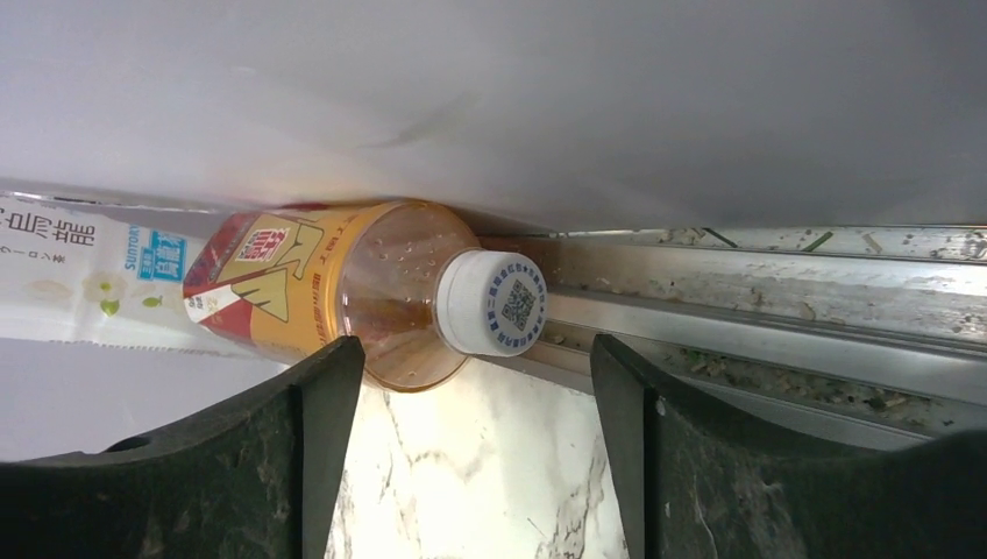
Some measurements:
Input: Is it the blue label at (162,255) or the yellow-orange bottle that's closer to the gripper fingers?
Output: The yellow-orange bottle.
Input: how much to nudge the hand left or right for the white cap
Report lengths in inches.
Output: Right: 0.2 inches.
